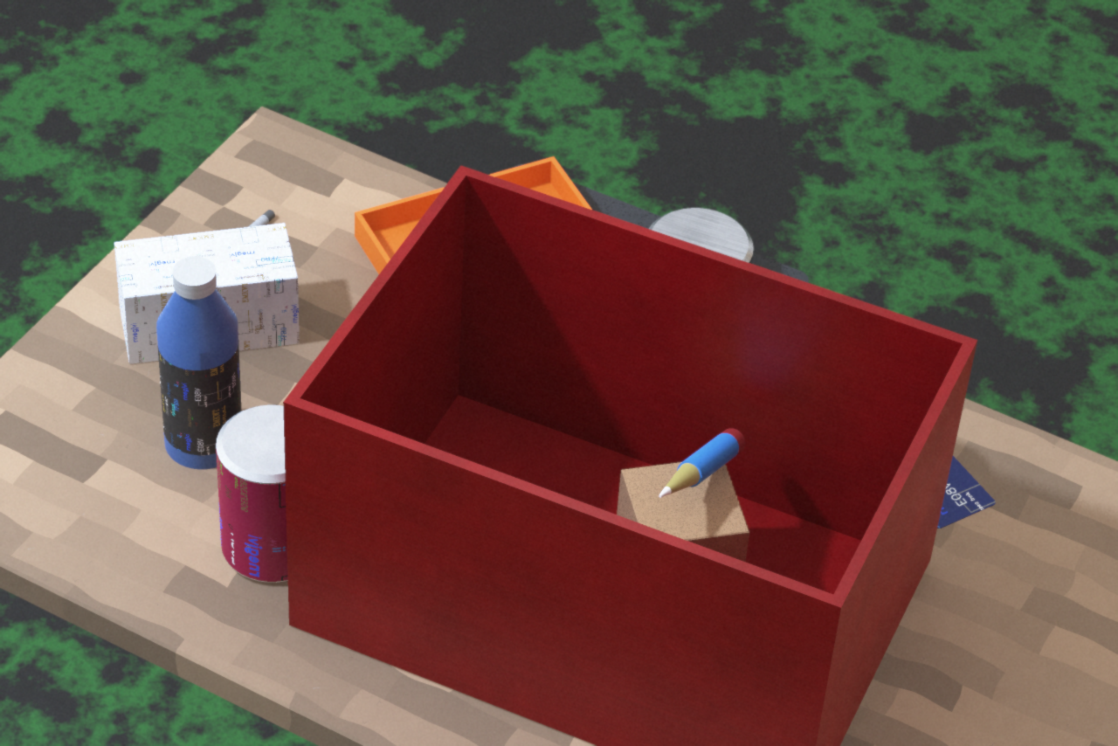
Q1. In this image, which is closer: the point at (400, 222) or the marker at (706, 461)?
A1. The marker at (706, 461)

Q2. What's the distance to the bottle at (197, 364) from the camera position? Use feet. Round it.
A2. 7 ft

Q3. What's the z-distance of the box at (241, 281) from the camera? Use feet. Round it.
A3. 7 ft

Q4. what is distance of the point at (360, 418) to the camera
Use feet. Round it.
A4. 6 ft

